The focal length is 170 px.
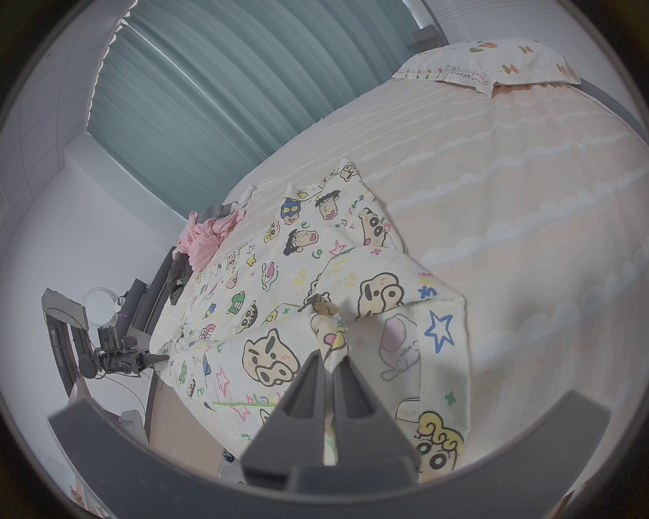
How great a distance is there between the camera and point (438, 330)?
94mm

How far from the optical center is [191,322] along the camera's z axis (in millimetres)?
347

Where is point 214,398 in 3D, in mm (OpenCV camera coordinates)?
(-114, 144, 133)

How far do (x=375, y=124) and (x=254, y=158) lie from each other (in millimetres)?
1514

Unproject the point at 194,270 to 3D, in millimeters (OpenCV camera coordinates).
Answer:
(-471, 38, 545)

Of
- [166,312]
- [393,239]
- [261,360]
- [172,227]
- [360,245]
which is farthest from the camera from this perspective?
[172,227]

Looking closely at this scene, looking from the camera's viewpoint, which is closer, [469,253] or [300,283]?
[469,253]

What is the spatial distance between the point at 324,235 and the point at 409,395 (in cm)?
18.4

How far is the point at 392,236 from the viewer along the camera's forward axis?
0.154 meters

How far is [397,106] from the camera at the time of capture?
1.184 ft

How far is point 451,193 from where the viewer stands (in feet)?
0.482

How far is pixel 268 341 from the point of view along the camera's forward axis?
11.0cm

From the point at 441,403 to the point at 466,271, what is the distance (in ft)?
0.297

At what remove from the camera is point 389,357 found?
0.102 metres

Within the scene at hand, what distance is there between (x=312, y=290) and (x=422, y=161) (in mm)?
217

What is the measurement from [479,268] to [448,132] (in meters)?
0.227

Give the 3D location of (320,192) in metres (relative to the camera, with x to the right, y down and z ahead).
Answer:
(-0.006, -0.119, 0.298)

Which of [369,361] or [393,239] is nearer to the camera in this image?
[369,361]

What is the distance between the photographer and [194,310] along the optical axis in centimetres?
38.2

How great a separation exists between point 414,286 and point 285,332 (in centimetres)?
8.9

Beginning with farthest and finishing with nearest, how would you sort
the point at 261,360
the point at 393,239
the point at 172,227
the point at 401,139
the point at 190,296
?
the point at 172,227
the point at 190,296
the point at 401,139
the point at 393,239
the point at 261,360

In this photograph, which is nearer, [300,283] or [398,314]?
[398,314]

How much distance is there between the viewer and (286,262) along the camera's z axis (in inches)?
9.53
